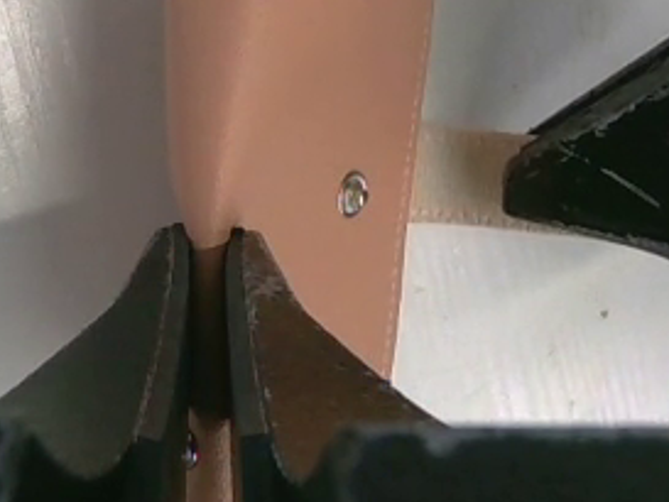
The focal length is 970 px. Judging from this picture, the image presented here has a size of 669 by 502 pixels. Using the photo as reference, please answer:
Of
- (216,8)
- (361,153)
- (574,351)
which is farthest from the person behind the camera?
(574,351)

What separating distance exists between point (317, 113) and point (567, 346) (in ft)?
0.39

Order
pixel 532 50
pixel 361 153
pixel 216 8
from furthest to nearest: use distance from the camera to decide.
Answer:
pixel 532 50 → pixel 361 153 → pixel 216 8

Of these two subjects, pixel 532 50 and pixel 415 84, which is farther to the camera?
pixel 532 50

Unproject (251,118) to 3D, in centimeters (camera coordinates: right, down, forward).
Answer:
(-1.2, -1.8, 13.3)

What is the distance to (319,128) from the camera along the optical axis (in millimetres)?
149

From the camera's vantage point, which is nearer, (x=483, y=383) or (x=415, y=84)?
(x=415, y=84)

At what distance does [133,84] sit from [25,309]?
44 mm

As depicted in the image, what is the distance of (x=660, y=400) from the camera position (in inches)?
10.33

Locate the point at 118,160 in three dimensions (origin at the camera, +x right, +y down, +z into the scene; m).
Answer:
(-0.039, -0.016, 0.169)

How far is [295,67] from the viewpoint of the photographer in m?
0.14

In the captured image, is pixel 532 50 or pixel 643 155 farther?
pixel 532 50

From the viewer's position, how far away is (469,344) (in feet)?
0.73

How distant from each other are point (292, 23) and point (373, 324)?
65mm

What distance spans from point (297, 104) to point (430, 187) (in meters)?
0.07

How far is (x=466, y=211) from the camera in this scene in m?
0.21

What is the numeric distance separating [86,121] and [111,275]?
0.092 feet

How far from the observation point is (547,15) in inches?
8.73

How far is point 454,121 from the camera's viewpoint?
210mm

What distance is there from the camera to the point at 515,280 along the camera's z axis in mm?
228

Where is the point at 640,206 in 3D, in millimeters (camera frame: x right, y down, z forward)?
(56, -9, 186)

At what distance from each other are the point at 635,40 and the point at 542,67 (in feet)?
0.10

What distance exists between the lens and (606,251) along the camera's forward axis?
244 mm
